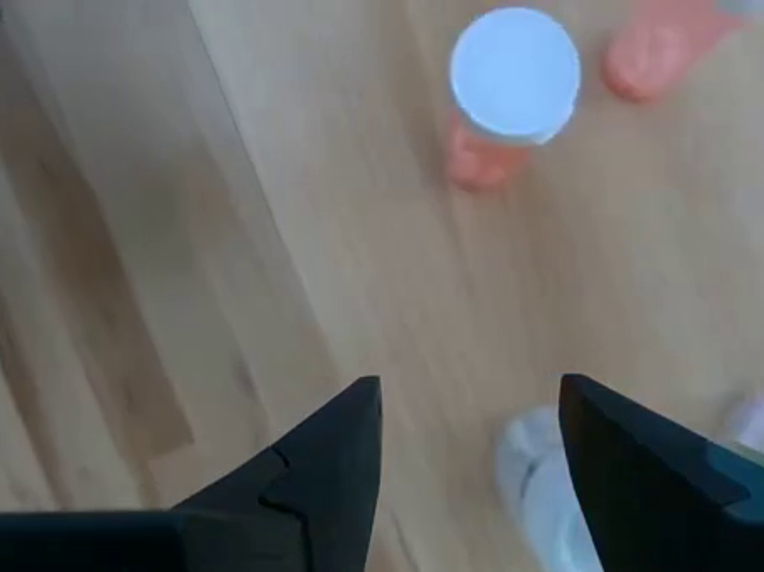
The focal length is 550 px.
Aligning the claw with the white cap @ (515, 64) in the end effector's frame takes 0.7 centimeters to the right and 6.2 centimeters up.
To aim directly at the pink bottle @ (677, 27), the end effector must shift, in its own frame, up.
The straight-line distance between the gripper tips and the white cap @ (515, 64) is 6.6 centimeters.
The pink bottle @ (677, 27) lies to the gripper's right.
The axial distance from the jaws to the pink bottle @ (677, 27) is 4.9 centimeters.
